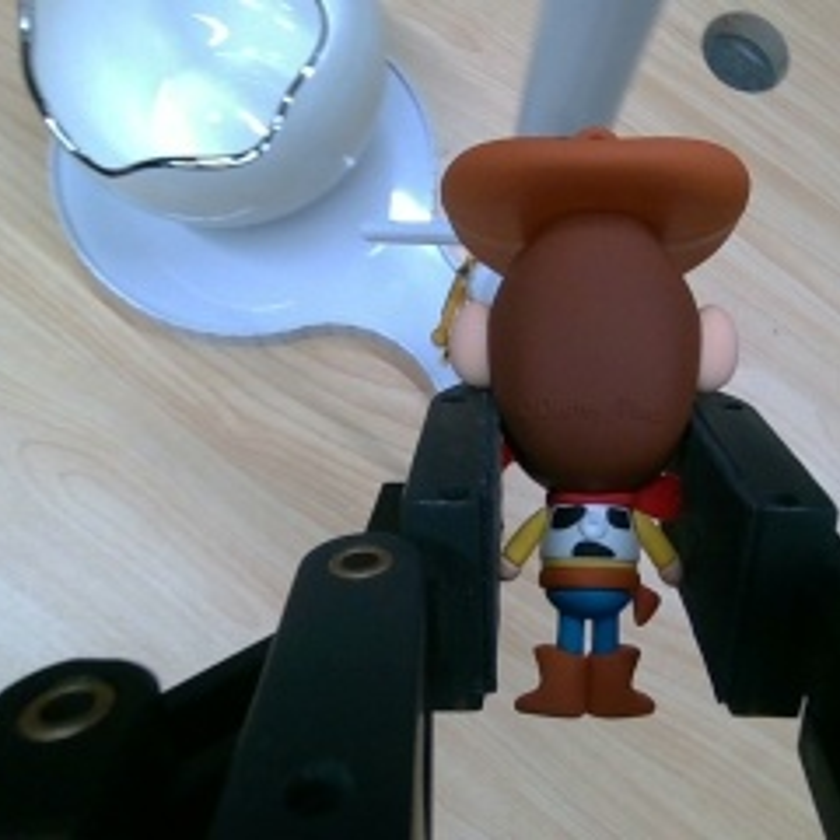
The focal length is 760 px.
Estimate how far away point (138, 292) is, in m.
0.326
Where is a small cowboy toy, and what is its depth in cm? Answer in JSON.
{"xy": [589, 211], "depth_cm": 10.1}
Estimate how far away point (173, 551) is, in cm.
32.0
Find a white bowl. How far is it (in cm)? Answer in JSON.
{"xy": [208, 99], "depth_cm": 34.5}
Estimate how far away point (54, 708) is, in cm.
5.8
